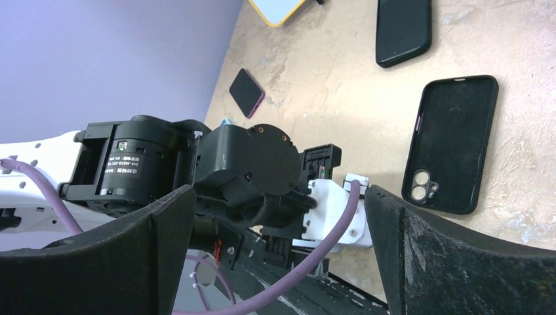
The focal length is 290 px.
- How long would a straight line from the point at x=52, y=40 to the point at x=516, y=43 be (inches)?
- 32.3 in
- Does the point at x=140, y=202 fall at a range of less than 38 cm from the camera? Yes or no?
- Yes
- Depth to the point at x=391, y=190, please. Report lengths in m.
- 0.352 m
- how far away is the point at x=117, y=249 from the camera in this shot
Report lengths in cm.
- 7.9 cm
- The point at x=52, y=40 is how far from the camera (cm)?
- 60.9 cm
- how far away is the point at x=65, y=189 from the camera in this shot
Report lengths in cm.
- 21.3 cm
